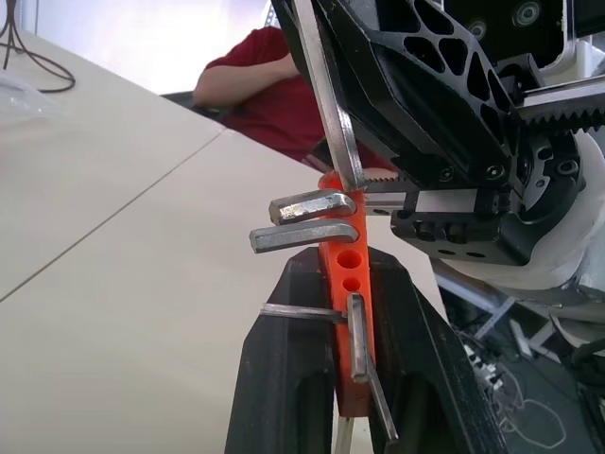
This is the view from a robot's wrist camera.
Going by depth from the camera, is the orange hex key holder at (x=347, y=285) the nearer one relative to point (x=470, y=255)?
Yes
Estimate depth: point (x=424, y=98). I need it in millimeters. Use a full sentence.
Seen from the camera, point (x=424, y=98) lies at a depth of 74 mm.
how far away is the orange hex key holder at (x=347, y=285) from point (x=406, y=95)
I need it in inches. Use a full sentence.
Measured in 3D, the distance from point (x=406, y=95) to the orange hex key holder at (x=347, y=285) is 1.5 in.
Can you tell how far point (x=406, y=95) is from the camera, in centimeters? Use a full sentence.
Point (x=406, y=95) has a depth from the camera of 7.3 cm.
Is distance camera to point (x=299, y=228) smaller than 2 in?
No
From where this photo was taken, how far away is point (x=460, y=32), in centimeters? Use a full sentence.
From the lens, point (x=460, y=32) is about 7.4 cm away.
